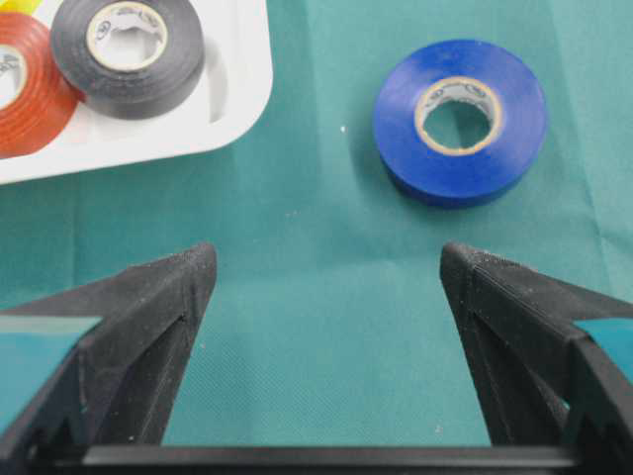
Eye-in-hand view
does the camera sit more than 16 cm from the blue tape at pixel (459, 119)
Yes or no?
Yes
does the camera sit more than 47 cm from the point at (76, 162)
Yes or no?
No
does the camera sit more than 15 cm from the point at (122, 123)
Yes or no?
Yes
does the camera sit more than 15 cm from the point at (508, 62)
Yes or no?
Yes
does the camera sit more than 60 cm from the point at (150, 254)
Yes or no?
No
does the camera sit more than 6 cm from the point at (62, 299)
Yes or no?
Yes
What's the z-distance of the point at (497, 119) from the camera in cm? Reply in plain English.
Looks like 27.2 cm.
